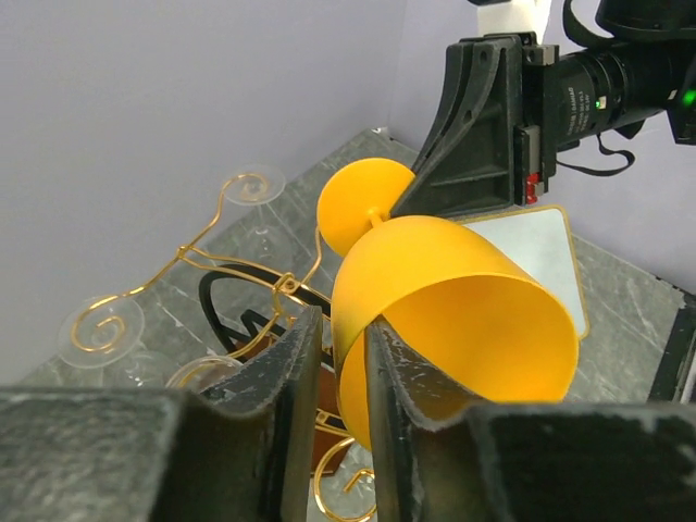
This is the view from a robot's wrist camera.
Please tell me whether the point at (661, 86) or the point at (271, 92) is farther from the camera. The point at (271, 92)
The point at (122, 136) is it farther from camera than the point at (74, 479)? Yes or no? Yes
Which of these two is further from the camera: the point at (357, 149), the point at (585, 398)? The point at (357, 149)
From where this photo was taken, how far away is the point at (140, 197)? 23.0in
